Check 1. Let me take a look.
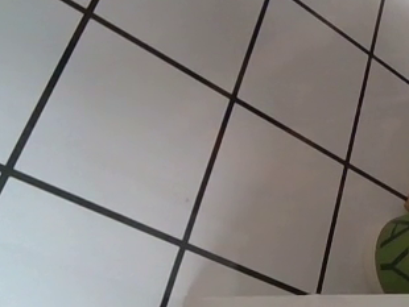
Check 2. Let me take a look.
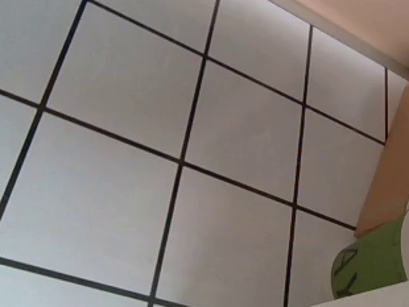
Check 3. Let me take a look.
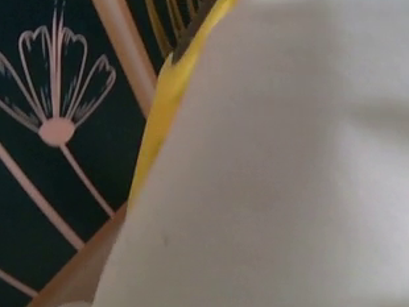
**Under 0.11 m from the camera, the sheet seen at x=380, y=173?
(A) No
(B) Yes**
B

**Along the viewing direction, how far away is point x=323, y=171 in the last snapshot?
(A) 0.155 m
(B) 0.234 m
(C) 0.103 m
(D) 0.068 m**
D

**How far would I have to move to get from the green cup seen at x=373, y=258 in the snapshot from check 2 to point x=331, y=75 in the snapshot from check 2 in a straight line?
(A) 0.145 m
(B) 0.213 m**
B

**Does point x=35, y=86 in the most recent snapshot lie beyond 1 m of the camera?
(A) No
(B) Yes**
A

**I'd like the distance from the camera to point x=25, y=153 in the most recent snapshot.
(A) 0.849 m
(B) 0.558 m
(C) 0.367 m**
B

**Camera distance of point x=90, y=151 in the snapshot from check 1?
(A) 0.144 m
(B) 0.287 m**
B

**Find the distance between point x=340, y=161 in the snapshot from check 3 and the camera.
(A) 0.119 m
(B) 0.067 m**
B

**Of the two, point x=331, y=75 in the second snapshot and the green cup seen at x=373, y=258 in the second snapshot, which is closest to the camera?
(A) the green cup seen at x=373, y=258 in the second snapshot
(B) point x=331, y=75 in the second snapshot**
A

